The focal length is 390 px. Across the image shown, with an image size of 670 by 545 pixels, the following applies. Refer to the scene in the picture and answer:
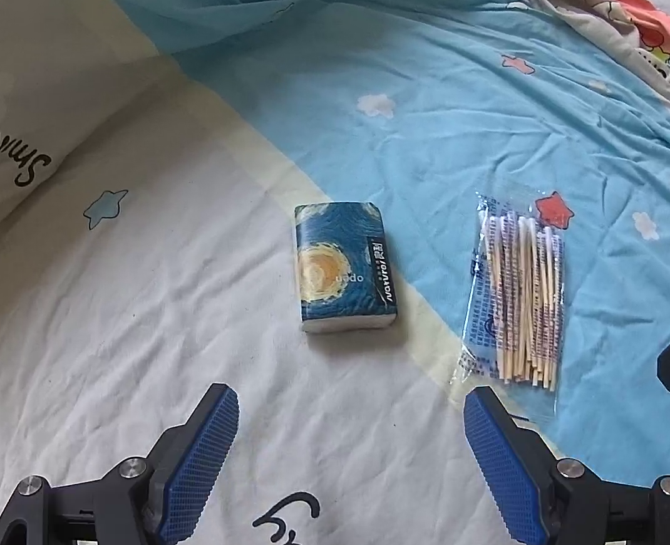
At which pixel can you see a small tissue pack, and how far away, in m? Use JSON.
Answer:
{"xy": [342, 266], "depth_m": 0.179}

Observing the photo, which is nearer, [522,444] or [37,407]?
[522,444]

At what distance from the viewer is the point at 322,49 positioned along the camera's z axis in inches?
11.08

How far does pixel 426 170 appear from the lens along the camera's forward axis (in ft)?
0.753

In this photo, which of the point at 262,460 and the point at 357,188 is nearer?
the point at 262,460

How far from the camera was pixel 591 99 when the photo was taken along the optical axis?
262 millimetres

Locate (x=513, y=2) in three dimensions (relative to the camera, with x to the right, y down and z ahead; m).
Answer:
(0.184, -0.290, 0.301)

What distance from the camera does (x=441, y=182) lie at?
0.226m

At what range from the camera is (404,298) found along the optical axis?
196 millimetres

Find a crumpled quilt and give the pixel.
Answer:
(646, 19)

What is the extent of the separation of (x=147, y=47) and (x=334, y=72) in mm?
143

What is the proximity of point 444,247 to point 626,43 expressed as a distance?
1.107ft

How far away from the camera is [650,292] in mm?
193

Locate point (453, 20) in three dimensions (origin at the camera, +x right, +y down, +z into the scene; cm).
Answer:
(11.2, -24.9, 30.7)

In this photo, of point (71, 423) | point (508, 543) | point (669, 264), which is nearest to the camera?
point (508, 543)

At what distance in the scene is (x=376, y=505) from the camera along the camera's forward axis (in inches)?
5.99

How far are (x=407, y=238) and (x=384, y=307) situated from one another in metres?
0.053

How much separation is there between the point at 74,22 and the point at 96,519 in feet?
0.891

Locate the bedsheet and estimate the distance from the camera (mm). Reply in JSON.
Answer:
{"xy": [176, 314], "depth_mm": 192}

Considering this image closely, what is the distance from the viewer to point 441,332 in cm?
18.7
